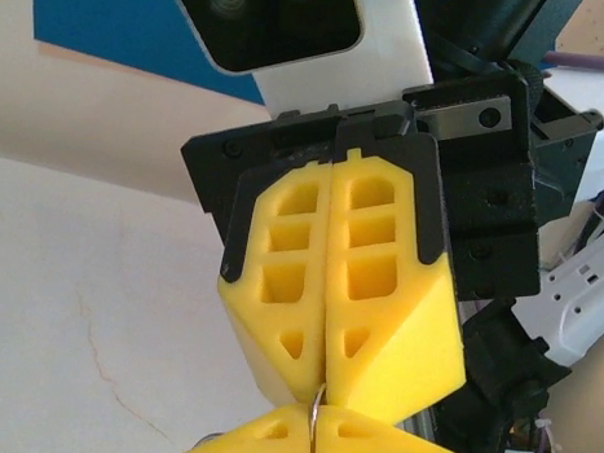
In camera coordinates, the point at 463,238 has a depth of 155 mm.
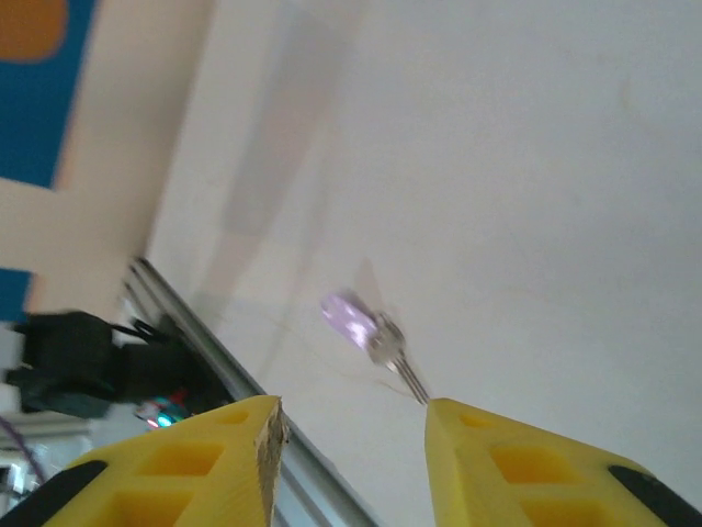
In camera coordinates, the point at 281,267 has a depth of 358 mm.
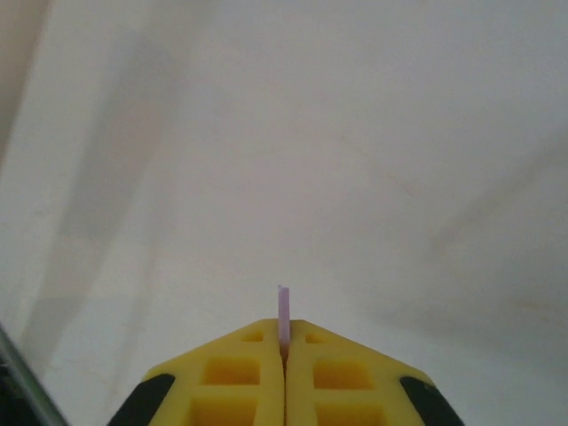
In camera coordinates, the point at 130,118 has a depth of 321 mm.
